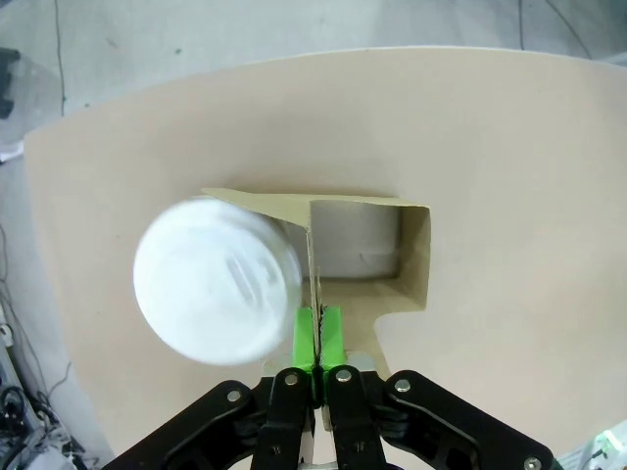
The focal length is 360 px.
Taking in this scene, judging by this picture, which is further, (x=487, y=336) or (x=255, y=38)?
(x=255, y=38)

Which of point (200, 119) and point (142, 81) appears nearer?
point (200, 119)

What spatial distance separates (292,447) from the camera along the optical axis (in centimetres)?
8.2

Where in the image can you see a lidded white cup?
(217, 279)

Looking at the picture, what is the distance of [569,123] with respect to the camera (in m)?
0.329

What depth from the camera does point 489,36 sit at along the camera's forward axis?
112.4cm

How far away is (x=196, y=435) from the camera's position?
8.9 centimetres

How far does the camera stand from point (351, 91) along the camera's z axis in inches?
12.70

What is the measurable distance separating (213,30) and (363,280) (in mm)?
1198

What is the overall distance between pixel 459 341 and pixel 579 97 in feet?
1.098

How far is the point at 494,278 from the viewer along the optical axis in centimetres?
35.8

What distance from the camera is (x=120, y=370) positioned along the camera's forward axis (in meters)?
0.370

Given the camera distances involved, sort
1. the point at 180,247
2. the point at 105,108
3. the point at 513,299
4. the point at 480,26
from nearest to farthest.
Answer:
the point at 180,247 → the point at 105,108 → the point at 513,299 → the point at 480,26

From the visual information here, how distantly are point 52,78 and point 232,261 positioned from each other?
1561 millimetres

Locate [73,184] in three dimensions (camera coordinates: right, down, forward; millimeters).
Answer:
(-267, -62, 331)

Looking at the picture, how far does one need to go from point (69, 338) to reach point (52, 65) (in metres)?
1.438

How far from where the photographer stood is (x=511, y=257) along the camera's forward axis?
354mm

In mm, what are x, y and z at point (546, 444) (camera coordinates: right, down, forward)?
(368, 323, 408)
